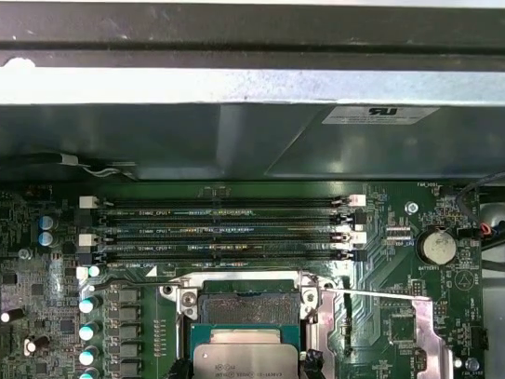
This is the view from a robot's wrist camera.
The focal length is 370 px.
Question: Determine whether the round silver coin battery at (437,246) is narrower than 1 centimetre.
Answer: No

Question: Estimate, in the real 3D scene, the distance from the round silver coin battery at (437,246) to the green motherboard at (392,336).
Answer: 6.0 centimetres

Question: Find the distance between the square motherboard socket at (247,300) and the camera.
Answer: 21.3 centimetres

